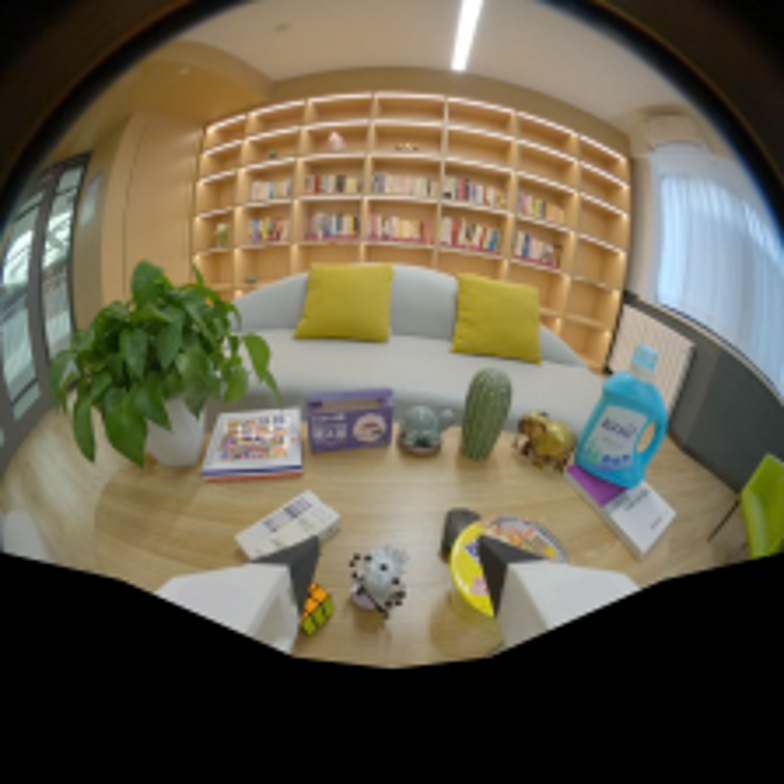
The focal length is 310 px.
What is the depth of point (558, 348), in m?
1.302
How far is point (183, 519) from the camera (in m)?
0.375
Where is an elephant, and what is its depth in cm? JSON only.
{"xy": [421, 425], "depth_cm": 55.9}
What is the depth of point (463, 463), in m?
0.560
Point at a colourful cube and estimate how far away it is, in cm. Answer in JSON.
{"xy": [316, 610], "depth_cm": 25.7}
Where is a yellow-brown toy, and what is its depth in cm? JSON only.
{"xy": [544, 439], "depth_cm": 52.4}
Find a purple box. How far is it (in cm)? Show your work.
Location: (351, 421)
Opposite edges: (310, 424), (390, 416)
Span in the image = √((390 − 310)² + (424 − 416)²) = 80 px
Actual span ≈ 14.8 cm
Depth = focal length × actual span / span in the image = 310 × 14.8 / 80 = 57.4 cm
